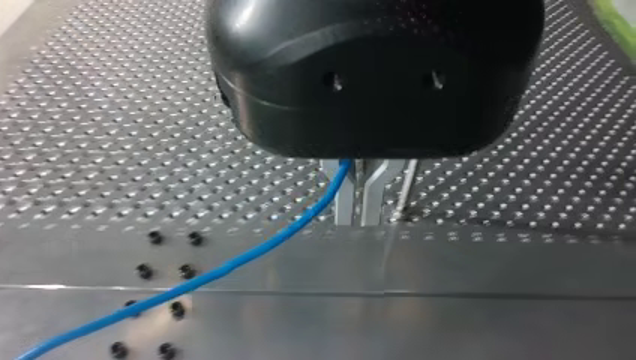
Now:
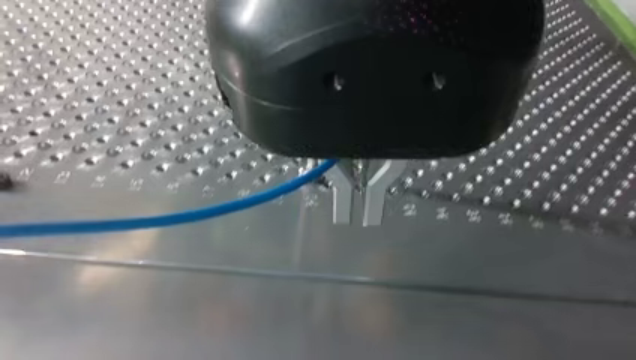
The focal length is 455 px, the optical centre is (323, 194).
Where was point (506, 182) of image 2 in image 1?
[523, 207]
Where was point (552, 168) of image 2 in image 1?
[560, 192]
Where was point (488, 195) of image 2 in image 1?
[510, 219]
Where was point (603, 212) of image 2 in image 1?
[599, 226]
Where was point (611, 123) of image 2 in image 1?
[607, 147]
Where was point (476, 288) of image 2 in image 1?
[507, 292]
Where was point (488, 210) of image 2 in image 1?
[512, 231]
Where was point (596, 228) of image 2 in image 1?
[595, 240]
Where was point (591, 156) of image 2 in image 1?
[591, 178]
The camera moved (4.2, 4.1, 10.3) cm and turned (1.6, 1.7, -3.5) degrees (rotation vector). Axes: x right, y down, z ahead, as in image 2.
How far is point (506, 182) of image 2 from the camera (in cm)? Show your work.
Same point in image 1: (523, 207)
Lens distortion: small
Corrected for the turn = (523, 207) rotated by (-1.6, -1.7, 3.5) degrees = (506, 231)
Disparity in y = 231 - 182 = 49 px
Pixels from centre = 231 - 194 = 37 px
Depth = (focal length * move down - pixels from centre * move ahead) / disparity = (455 * 4.1 - 37 * 10.3) / 49 = (1865.5 - 381.1) / 49 = 1484.4 / 49 = 30.3 cm
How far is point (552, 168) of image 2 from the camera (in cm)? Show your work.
Same point in image 1: (560, 192)
Lens distortion: small
Corrected for the turn = (560, 192) rotated by (-1.6, -1.7, 3.5) degrees = (543, 218)
Disparity in y = 218 - 168 = 50 px
Pixels from centre = 218 - 194 = 24 px
Depth = (focal length * move down - pixels from centre * move ahead) / disparity = (455 * 4.1 - 24 * 10.3) / 50 = (1865.5 - 247.2) / 50 = 1618.3 / 50 = 32.4 cm
